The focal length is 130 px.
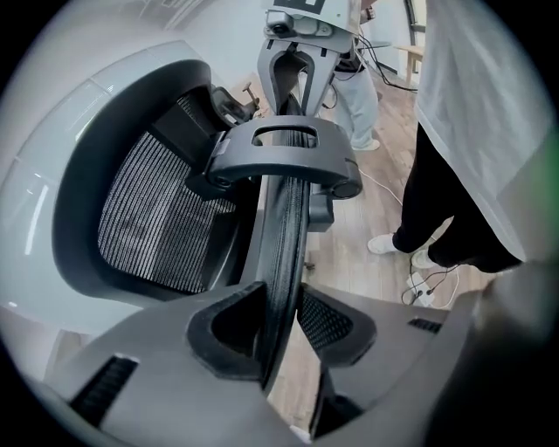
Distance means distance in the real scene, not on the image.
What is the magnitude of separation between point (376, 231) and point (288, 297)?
0.901 metres

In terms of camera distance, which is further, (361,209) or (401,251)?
(361,209)

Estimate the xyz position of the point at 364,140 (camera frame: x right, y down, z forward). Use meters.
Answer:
(0.700, -0.680, 0.877)

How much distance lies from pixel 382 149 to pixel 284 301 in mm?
1361

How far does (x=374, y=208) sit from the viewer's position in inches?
31.31

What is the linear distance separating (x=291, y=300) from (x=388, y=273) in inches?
33.85

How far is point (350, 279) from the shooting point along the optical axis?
713 mm

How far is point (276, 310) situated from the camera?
90 millimetres

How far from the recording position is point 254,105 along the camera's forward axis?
1422 millimetres

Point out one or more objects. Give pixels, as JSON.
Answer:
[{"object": "grey lumbar handle", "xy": [284, 158]}]

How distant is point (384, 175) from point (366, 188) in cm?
19.7

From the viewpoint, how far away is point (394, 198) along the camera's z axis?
74.5 cm

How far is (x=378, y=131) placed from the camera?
94.0cm

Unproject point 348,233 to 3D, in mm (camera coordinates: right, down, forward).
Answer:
(463, 78, 825)

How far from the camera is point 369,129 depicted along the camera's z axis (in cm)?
77.7

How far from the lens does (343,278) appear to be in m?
0.736
